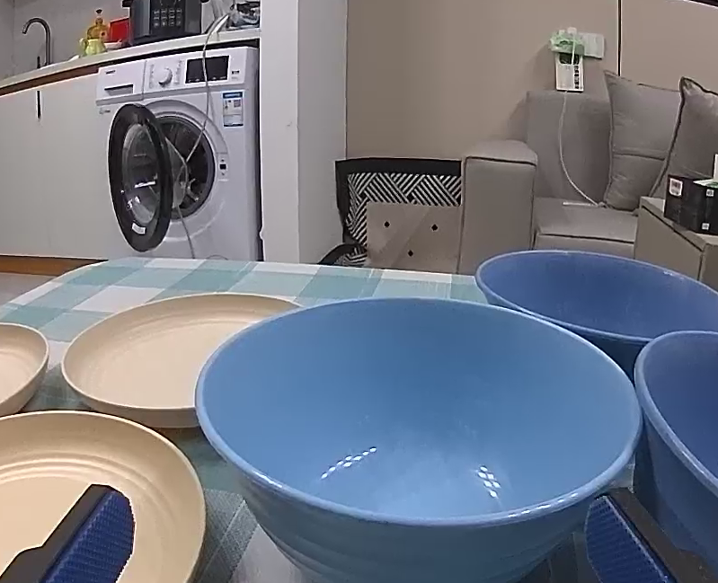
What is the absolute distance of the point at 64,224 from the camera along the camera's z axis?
2048mm

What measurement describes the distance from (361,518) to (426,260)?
208.5 centimetres

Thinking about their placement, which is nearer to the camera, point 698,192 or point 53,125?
point 698,192

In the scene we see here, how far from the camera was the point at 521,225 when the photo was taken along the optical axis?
1308 mm

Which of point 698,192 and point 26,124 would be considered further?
point 26,124

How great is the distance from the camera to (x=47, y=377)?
37.2cm

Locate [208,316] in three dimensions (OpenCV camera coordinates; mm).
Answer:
(-127, 20, 457)

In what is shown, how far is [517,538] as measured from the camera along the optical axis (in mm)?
129

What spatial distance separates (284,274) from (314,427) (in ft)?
1.227

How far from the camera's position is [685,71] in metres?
1.694

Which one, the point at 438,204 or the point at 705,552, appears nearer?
the point at 705,552

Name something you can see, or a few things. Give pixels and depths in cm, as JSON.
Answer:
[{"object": "back bowl", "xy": [604, 293], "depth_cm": 37.2}]

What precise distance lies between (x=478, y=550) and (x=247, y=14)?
1.865m

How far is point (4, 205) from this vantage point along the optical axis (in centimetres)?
211.5

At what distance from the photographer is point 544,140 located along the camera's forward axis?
180.4 cm

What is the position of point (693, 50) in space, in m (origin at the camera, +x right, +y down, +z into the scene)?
(1.250, -0.940, 1.658)

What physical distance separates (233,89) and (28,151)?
3.545 feet

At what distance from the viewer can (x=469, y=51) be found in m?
1.903
